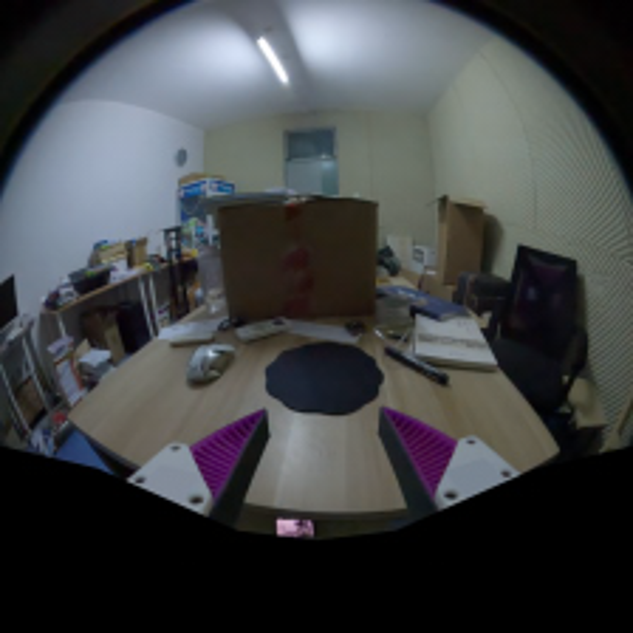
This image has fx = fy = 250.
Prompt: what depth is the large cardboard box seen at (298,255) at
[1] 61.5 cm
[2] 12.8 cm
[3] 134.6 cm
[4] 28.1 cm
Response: 1

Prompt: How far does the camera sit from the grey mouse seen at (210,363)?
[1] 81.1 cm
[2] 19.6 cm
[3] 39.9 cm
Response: 3

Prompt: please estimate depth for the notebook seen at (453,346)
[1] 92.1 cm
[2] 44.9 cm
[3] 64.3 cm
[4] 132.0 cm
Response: 2

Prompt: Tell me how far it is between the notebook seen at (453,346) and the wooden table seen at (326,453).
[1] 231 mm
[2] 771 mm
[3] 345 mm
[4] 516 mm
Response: 3

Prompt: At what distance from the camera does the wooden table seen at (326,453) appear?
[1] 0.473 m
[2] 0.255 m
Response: 2

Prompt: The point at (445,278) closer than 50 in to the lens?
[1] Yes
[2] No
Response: 2

